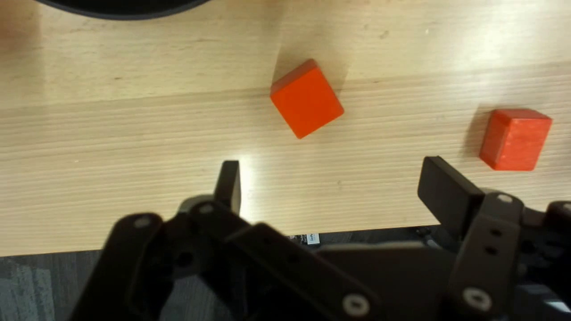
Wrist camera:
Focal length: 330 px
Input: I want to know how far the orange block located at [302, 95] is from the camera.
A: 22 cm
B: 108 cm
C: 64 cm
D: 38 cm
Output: A: 22 cm
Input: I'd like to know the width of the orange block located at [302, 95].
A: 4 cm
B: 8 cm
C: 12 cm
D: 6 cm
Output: A: 4 cm
